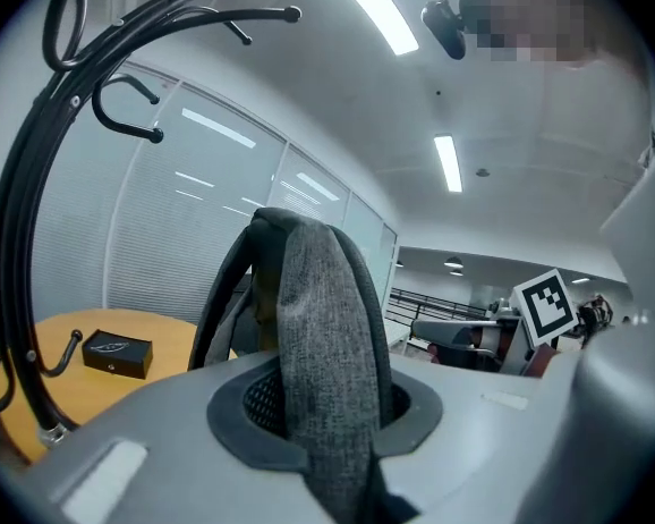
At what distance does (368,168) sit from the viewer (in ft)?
8.149

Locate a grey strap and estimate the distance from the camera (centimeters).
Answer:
(322,318), 7.4 centimeters

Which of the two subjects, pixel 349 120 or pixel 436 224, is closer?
pixel 349 120

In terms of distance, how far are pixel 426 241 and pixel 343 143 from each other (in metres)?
2.621

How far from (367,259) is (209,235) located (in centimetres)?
227.0

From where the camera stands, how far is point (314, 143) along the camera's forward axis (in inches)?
65.47

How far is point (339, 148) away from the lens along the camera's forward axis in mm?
1950

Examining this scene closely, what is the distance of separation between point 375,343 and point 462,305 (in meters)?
5.877

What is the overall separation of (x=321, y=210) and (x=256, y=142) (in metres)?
0.950

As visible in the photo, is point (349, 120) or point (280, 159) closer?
point (280, 159)

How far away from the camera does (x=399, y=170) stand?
278.6 centimetres

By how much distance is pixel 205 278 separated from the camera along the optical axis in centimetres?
110.1

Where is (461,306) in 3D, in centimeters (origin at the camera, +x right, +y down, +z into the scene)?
(398.1, 130.8, 429.4)

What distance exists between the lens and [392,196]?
10.627 ft

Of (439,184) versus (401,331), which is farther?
(439,184)

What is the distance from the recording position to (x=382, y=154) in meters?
2.632

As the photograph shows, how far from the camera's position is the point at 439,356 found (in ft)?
0.635

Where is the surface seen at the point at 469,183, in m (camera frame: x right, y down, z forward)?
(2.654, -1.462, 2.530)
